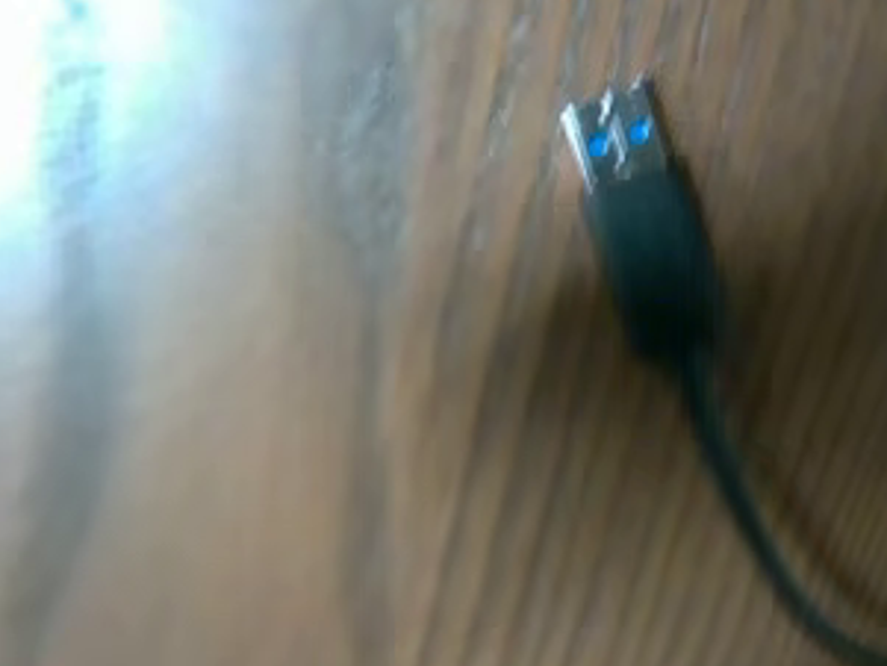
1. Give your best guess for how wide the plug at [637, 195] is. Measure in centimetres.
1.6 centimeters.
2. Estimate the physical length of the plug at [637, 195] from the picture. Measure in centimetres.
4.4 centimeters.
